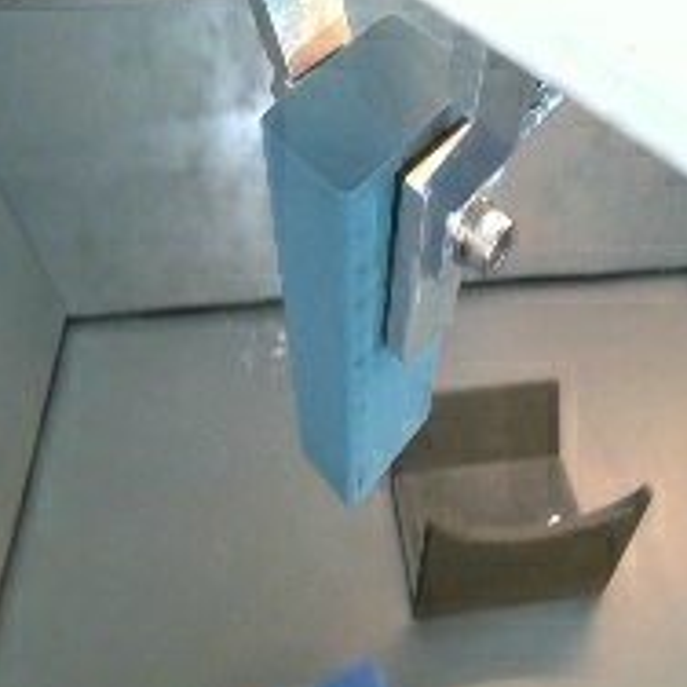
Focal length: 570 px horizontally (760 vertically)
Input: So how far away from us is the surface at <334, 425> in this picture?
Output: 0.169 m
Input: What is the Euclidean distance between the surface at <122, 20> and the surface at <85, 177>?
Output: 0.098 m
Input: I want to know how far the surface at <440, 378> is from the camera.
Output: 0.451 m
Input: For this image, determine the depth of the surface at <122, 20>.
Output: 0.462 m
